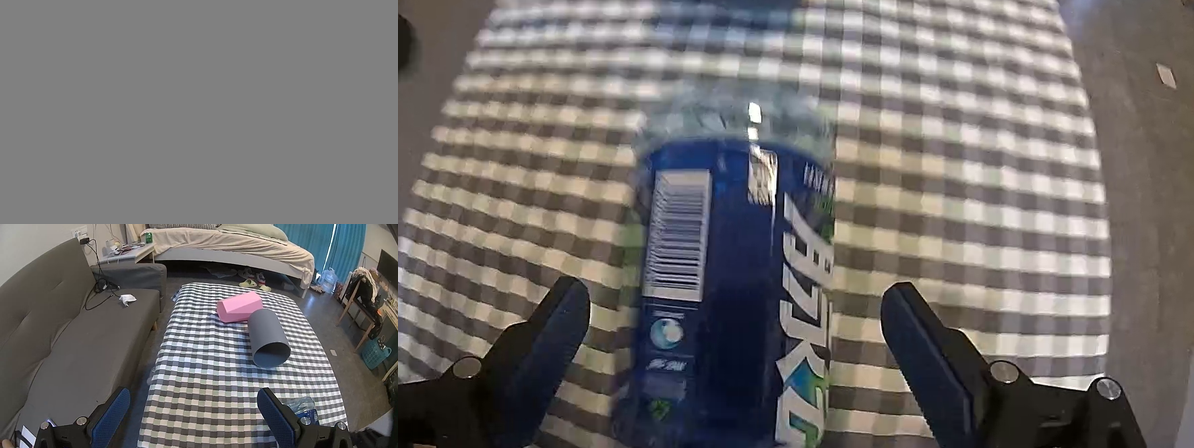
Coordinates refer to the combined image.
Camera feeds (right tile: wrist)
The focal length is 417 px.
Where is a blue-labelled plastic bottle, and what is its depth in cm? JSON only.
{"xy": [733, 290], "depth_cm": 10.0}
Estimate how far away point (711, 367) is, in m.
0.093
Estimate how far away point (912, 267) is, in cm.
15.7
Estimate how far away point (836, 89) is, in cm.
19.3
